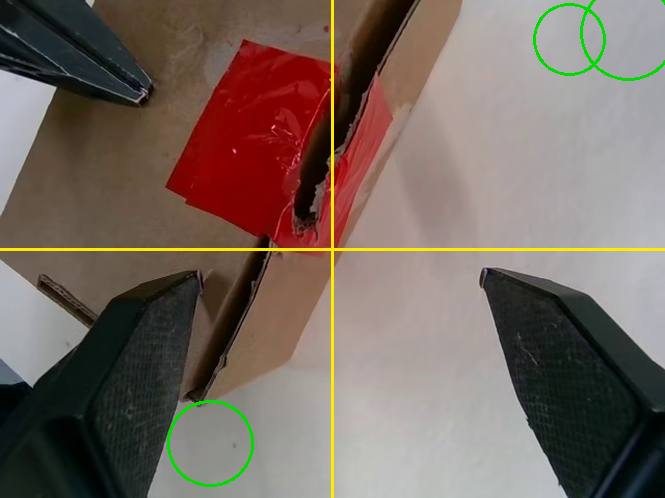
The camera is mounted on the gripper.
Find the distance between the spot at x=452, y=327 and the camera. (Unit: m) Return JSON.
{"answer_m": 0.138}
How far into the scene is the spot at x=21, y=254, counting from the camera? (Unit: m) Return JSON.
{"answer_m": 0.122}
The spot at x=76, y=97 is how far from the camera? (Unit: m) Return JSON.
{"answer_m": 0.118}
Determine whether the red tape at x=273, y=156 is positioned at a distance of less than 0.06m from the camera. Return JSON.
{"answer": false}
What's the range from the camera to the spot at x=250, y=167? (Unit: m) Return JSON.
{"answer_m": 0.099}
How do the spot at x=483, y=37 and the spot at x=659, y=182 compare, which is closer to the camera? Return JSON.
{"answer": "spot at x=659, y=182"}
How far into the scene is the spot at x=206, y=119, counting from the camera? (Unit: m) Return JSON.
{"answer_m": 0.104}
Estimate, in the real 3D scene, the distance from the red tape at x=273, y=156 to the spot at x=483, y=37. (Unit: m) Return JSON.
{"answer_m": 0.096}
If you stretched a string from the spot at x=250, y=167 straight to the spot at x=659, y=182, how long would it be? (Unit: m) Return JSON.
{"answer_m": 0.119}
